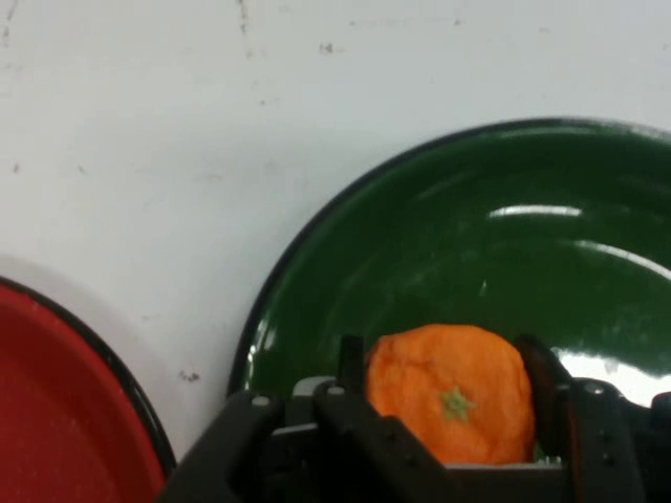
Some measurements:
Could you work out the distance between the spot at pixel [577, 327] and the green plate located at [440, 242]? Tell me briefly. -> Looks like 57 mm.
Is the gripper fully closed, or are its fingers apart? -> Its fingers are apart, with an orange object between them.
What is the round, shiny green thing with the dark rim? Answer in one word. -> Plate
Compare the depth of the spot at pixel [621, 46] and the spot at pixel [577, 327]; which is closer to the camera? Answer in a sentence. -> I'd say the spot at pixel [577, 327].
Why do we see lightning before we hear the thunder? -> Light travels much faster than sound, so the flash reaches us first.
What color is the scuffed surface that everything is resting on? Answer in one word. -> White
